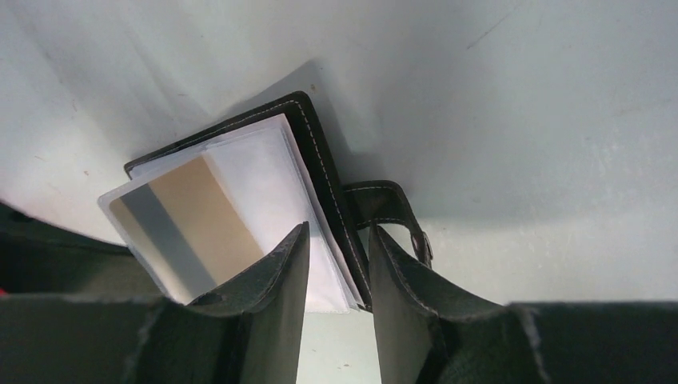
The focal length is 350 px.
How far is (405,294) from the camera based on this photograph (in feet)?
0.25

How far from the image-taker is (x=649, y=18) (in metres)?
0.09

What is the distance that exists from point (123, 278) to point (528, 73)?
192mm

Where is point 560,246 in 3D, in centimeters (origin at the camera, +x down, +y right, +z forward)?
(2.0, 8.1, 12.7)

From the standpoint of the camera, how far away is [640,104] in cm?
9.7

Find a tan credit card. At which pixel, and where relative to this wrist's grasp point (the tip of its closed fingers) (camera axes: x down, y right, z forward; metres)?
[200,211], offset (-0.007, -0.070, 0.025)

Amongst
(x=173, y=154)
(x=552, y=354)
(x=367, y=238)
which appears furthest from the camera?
(x=173, y=154)

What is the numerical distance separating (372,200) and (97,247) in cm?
13.0

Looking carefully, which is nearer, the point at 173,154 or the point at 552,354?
the point at 552,354

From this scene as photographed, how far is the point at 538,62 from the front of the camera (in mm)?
103

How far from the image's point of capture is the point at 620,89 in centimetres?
9.7

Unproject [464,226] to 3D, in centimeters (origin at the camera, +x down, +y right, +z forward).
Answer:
(1.4, 5.0, 14.1)

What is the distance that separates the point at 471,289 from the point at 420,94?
9.0 cm

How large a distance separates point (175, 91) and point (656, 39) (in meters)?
0.19

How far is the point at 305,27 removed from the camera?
128mm

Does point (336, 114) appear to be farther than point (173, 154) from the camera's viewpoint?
No

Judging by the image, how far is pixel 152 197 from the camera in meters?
0.16

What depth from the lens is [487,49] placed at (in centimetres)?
10.7
